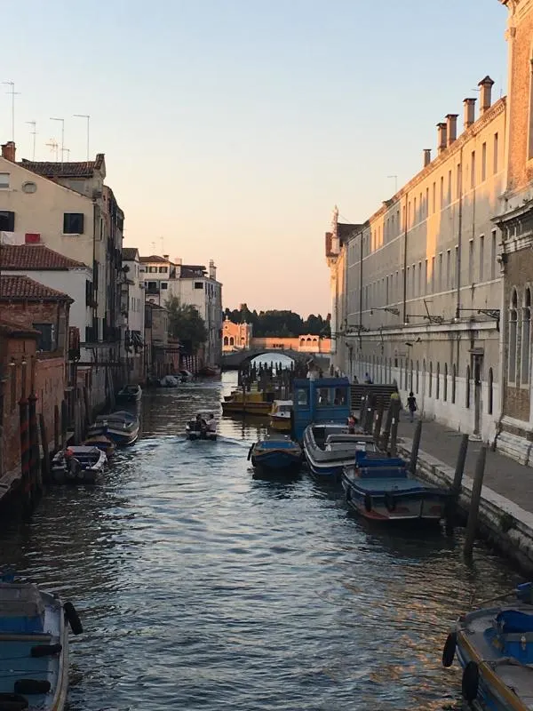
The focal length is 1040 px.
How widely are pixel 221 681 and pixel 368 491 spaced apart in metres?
9.47

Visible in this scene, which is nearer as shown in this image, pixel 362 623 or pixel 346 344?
pixel 362 623

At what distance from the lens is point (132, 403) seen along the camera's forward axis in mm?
54344

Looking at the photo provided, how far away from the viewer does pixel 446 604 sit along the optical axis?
15.5 m

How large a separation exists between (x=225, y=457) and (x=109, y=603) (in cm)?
1792

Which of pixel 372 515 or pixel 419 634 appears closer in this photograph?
pixel 419 634

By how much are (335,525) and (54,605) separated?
10204 millimetres

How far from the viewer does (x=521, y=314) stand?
25.2m

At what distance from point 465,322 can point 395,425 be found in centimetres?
622

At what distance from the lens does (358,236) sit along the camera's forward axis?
215 feet

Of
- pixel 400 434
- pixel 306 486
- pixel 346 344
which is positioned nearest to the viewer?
pixel 306 486

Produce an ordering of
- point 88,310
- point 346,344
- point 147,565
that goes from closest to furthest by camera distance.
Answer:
point 147,565, point 88,310, point 346,344

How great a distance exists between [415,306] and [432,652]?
30869mm

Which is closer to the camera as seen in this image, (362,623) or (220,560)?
(362,623)

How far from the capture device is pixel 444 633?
14.0m

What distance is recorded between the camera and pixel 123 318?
66.3 metres

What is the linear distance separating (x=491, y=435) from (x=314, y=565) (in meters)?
10.8

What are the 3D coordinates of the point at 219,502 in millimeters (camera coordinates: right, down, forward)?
(-1103, 3476, 24516)

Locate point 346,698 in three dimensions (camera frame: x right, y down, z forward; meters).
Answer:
(0.91, 3.88, 11.75)

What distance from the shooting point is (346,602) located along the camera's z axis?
15.8 m

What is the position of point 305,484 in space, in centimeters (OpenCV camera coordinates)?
(104, 347, 2783)

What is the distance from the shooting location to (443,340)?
120ft

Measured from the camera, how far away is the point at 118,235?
62156mm
